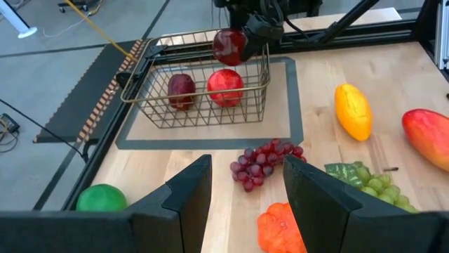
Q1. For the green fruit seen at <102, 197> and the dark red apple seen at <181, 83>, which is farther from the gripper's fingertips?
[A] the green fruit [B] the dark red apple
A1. B

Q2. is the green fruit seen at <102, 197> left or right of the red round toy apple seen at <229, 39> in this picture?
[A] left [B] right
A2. A

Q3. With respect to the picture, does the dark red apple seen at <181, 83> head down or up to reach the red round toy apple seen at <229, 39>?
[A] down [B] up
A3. B

